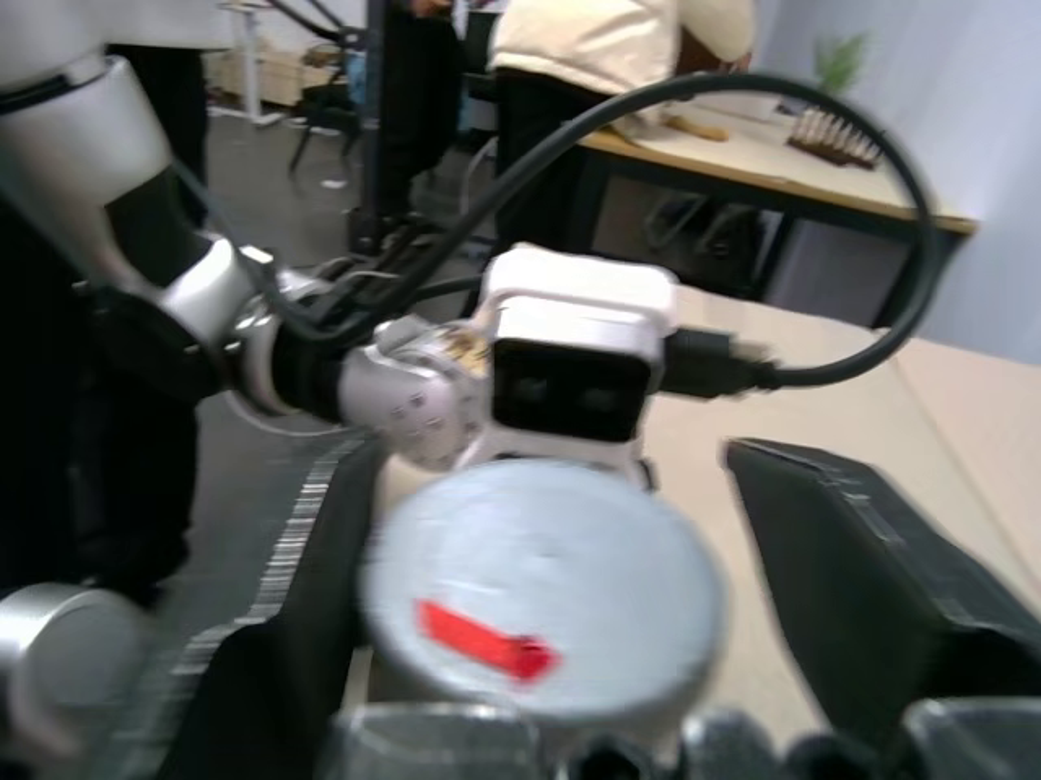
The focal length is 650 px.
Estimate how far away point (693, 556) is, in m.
0.086
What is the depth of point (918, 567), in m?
0.063
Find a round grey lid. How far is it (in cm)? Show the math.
Location: (547, 551)
Endpoints: (370, 550), (719, 630)
Size in pixels = √((719 - 370)² + (630 - 550)²) = 358 px
True size ≈ 4.4 cm
Distance from the camera = focal length · true size / size in pixels = 650 · 4.4 / 358 = 8.0 cm
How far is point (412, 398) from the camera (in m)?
0.265
